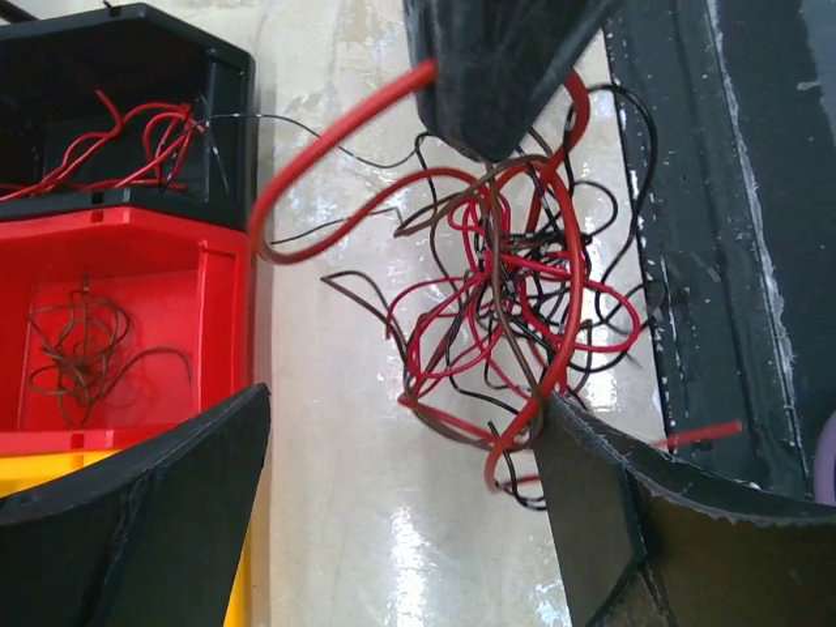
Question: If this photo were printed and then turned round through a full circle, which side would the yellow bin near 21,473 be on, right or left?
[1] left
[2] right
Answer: 1

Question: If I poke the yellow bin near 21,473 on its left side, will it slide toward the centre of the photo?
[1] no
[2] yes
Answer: 2

